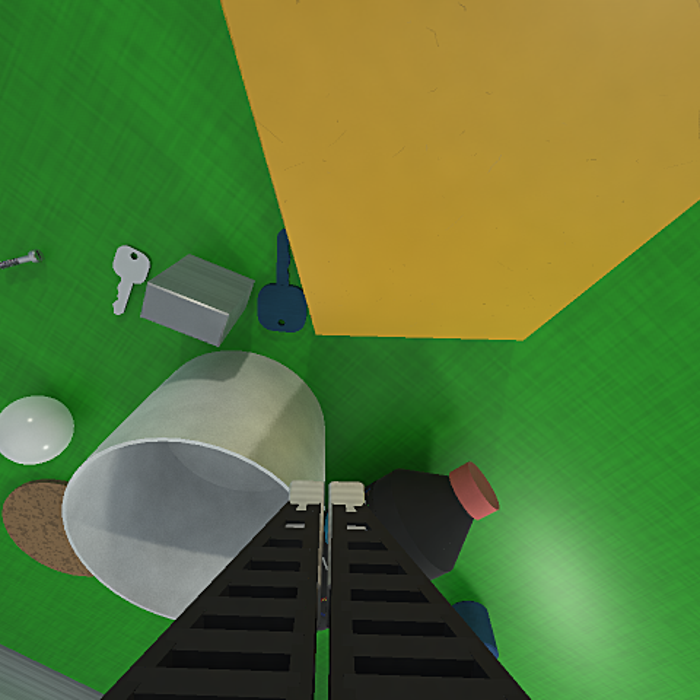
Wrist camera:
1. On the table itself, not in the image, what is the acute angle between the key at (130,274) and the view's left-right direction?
61°.
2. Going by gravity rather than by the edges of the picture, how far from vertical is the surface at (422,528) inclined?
44°.
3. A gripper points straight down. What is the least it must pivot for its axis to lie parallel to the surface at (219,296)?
0°.
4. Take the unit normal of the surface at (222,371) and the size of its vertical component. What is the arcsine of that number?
5°.
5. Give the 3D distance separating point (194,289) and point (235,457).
0.14 meters.
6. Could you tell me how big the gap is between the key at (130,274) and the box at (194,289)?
0.02 meters.
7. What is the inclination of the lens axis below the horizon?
64°.
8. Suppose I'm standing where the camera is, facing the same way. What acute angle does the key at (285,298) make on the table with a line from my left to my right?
84°.
